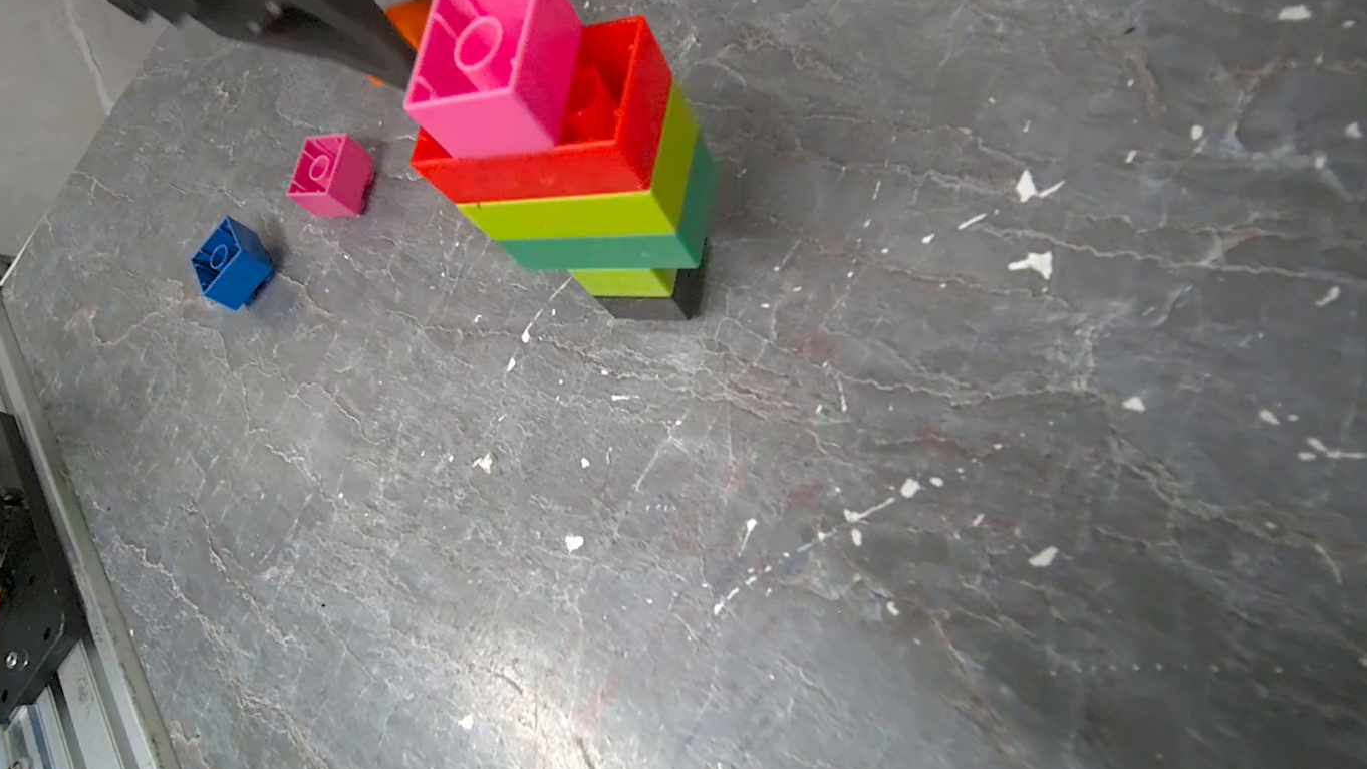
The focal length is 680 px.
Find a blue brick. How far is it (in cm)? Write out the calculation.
Pixel: (231, 263)
Opposite edges: (206, 298), (258, 234)
Apparent size = sqrt((258 - 206)**2 + (298 - 234)**2) = 82 px
True size ~ 4.1 cm
Distance from the camera = focal length * true size / apparent size = 680 * 4.1 / 82 = 34.0 cm
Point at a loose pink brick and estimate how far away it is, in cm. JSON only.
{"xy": [331, 173], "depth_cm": 33.8}
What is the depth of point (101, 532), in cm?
37.9
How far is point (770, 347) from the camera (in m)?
0.233
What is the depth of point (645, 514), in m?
0.237
